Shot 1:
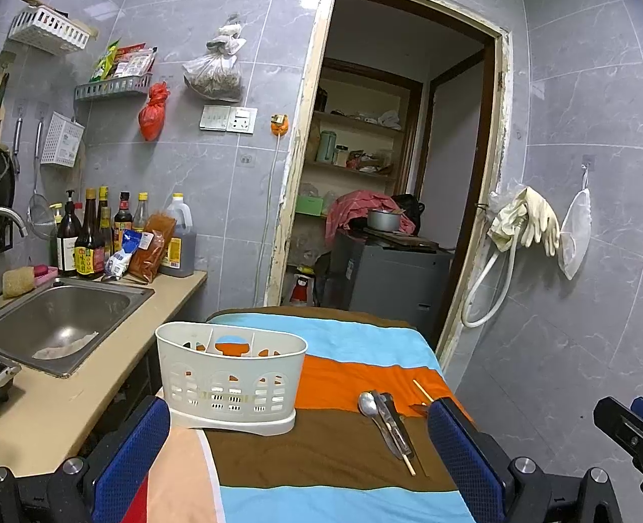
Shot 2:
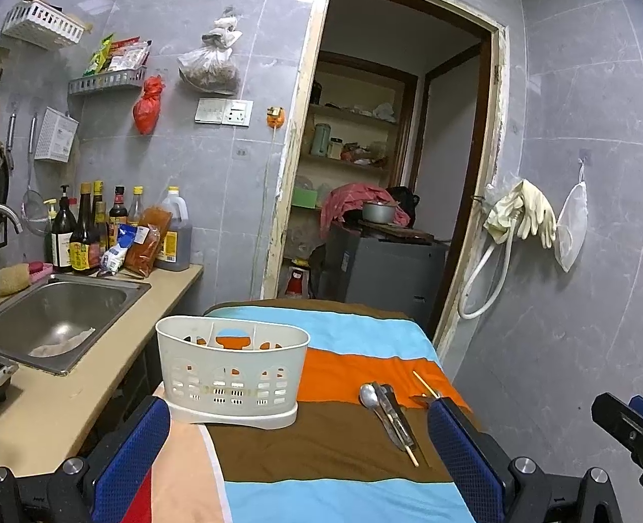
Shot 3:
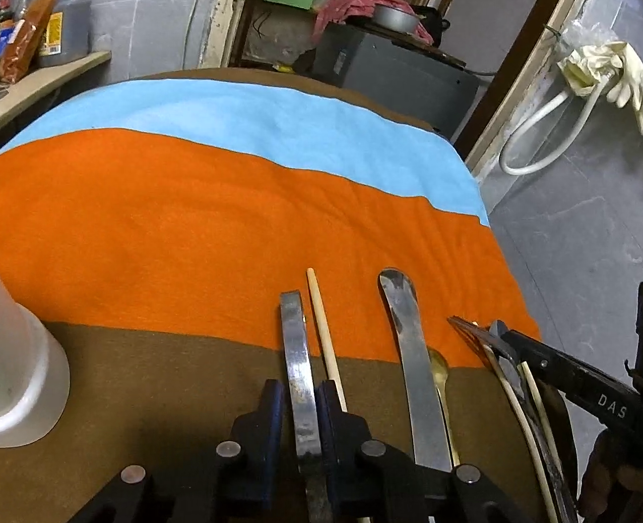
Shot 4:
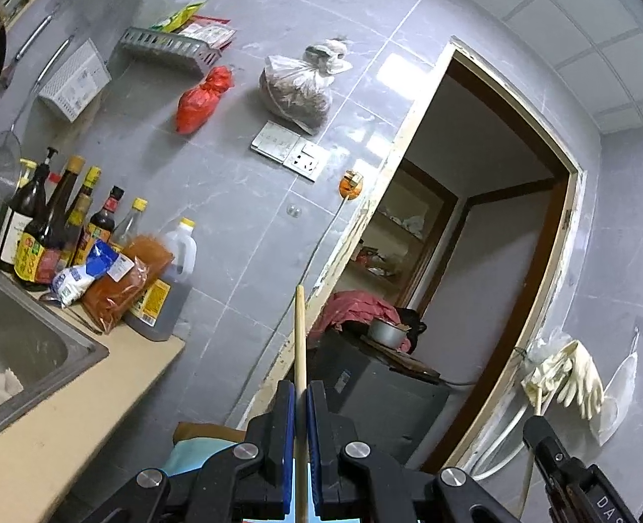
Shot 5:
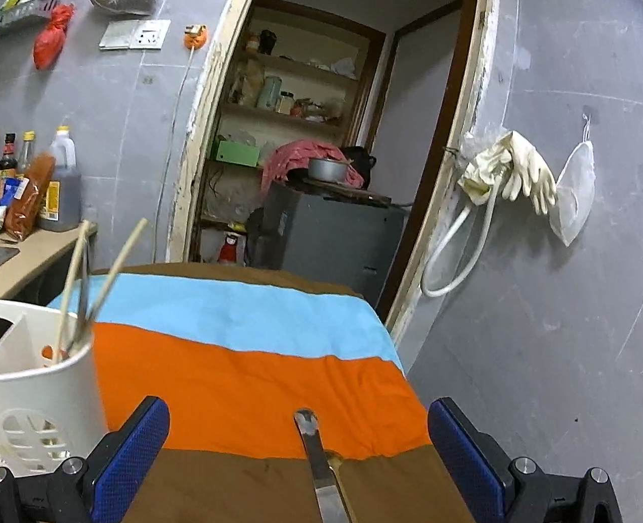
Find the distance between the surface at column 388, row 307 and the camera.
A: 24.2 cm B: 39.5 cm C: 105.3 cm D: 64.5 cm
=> C
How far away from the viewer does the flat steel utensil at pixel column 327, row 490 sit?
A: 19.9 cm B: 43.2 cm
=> A
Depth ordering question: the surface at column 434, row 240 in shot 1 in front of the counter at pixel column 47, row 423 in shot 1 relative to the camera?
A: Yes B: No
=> B
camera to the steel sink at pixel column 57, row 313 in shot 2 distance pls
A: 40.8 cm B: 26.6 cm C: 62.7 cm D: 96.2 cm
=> C
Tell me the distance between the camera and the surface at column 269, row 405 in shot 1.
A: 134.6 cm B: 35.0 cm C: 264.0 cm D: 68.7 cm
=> B
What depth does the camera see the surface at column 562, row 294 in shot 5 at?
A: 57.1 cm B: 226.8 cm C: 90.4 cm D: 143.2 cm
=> A
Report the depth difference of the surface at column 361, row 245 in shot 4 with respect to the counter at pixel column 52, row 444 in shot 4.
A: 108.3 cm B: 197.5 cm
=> B
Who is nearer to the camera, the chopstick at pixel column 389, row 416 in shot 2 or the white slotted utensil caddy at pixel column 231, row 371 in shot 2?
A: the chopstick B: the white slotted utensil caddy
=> B
